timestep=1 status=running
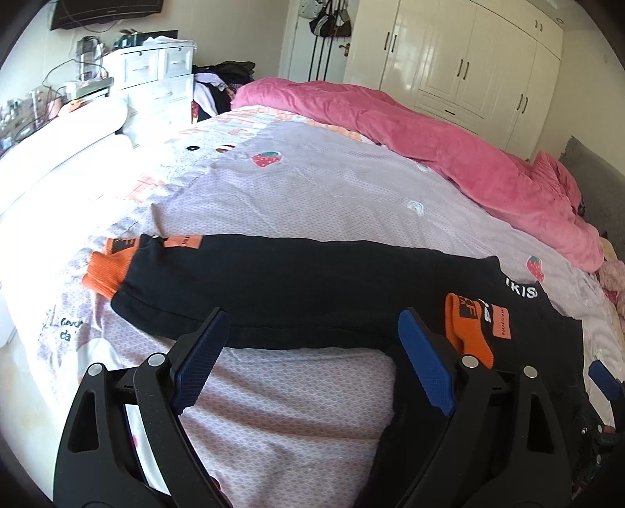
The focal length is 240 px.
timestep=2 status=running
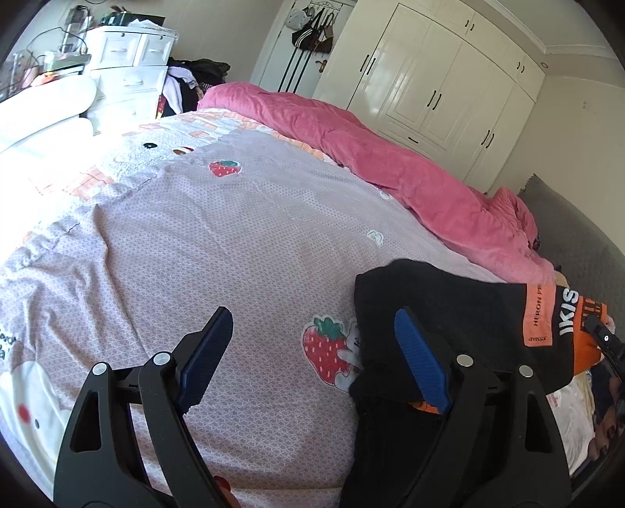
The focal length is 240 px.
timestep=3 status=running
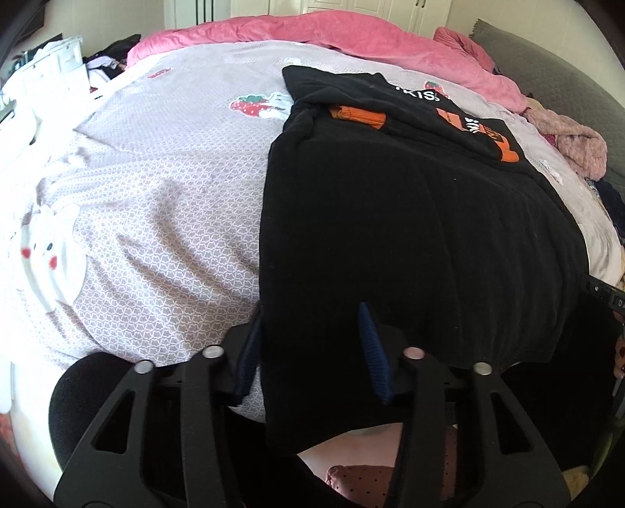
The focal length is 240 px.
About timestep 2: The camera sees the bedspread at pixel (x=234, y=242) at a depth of 25.8 cm.
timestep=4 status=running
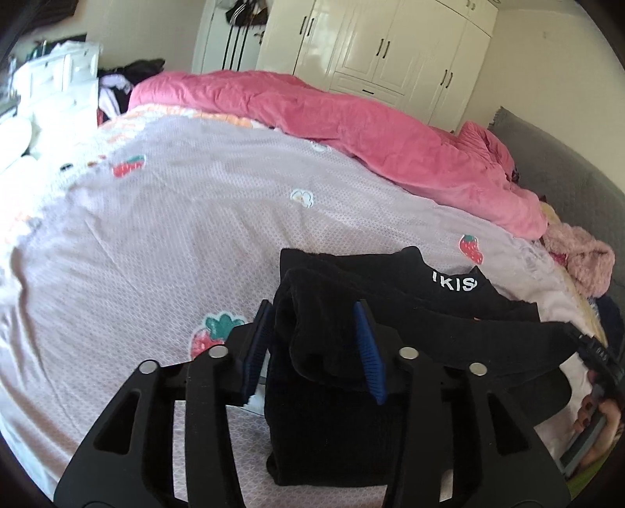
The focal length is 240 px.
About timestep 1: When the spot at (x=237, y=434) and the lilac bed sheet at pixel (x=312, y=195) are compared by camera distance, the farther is the lilac bed sheet at pixel (x=312, y=195).
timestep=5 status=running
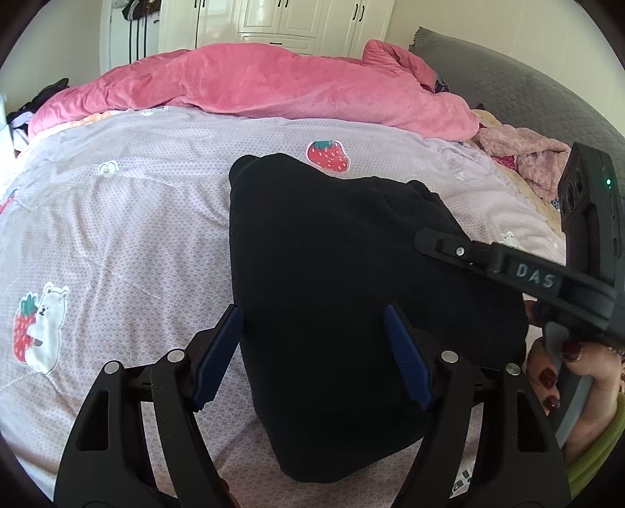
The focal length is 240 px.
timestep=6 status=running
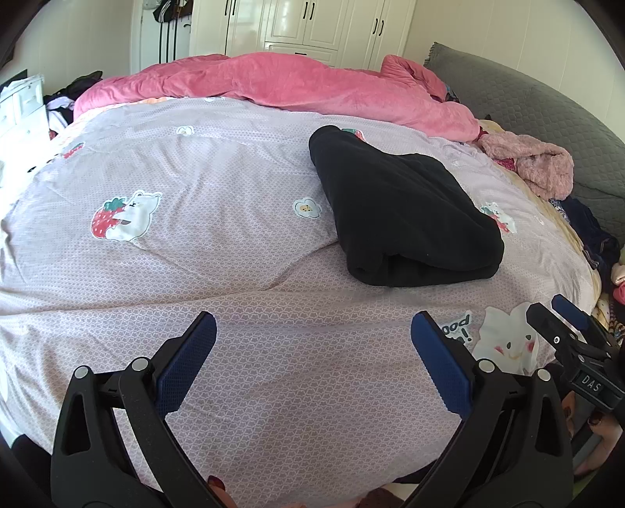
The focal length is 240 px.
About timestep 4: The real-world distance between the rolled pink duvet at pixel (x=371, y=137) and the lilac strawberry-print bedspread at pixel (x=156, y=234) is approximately 46.1 cm.
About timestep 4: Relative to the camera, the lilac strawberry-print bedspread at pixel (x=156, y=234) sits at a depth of 20.8 cm.
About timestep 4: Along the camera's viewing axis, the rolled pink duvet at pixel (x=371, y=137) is 48.1 cm out.
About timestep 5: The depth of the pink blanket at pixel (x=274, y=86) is 35.1 cm.
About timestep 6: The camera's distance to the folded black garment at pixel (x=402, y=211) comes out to 19.4 cm.
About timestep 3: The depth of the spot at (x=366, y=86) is 23.5 cm.
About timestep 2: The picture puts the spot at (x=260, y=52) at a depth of 240.1 cm.
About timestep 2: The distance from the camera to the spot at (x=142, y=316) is 15.4 cm.
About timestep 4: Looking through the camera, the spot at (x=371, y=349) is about 8.2 cm away.
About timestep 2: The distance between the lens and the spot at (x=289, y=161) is 47.7 cm.
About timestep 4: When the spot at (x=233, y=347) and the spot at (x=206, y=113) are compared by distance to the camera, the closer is the spot at (x=233, y=347).
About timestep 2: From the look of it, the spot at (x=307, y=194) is 40.1 cm from the camera.
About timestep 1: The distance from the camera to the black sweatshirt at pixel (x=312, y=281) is 22.8 cm.
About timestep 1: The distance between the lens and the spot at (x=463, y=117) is 194.1 cm.
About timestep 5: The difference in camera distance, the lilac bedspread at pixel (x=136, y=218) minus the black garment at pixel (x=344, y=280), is 6.4 cm.
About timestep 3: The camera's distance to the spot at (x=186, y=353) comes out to 9.6 cm.
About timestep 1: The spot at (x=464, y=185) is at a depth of 48.5 cm.
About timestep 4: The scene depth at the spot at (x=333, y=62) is 190.6 cm.
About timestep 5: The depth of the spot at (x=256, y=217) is 15.6 cm.
